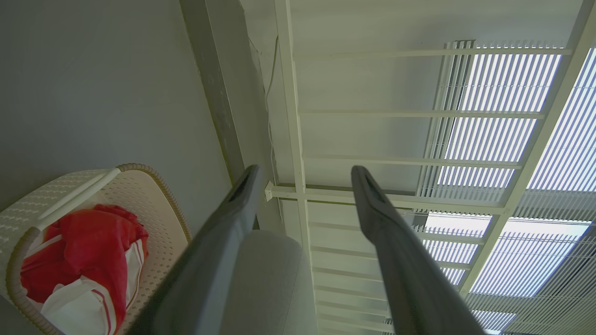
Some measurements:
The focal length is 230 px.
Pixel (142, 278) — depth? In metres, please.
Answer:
0.432 m
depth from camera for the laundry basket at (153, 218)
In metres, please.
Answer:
0.451 m
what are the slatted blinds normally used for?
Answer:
they're used to block or control the light coming through a window.
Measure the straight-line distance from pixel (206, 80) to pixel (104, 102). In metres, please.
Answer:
0.312 m
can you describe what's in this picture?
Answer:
a tilted view past two gray gripper fingers shows a pale basket holding red and white cloth on a gray floor, with a white metal frame and windows with blinds off to the side.
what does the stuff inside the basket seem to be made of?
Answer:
soft fabric
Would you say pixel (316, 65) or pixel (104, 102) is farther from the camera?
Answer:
pixel (316, 65)
